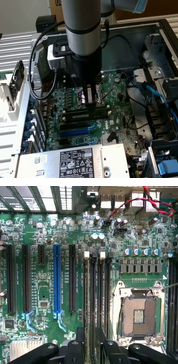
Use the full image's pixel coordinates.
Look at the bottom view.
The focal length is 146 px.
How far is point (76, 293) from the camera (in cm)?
20.7
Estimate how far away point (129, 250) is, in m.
0.201
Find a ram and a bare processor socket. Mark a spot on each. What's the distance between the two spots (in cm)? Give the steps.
Ram: pixel (88, 297), depth: about 20.6 cm
Bare processor socket: pixel (139, 314), depth: about 21.2 cm
Offset across the image: about 7.9 cm
Depth offset = 21.2 - 20.6 = 0.6 cm
Total distance = sqrt(offset across the image^2 + depth offset^2) = sqrt(7.9^2 + 0.6^2) = 7.9 cm
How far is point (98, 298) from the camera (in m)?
0.207
